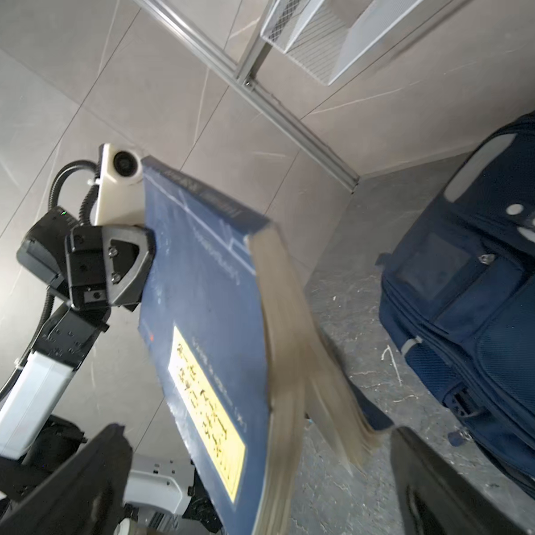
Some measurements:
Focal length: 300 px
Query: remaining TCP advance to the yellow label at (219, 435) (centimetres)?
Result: 2.1 centimetres.
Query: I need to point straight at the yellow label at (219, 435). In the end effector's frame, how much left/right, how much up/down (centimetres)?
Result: Left 2.0 centimetres and down 2.8 centimetres.
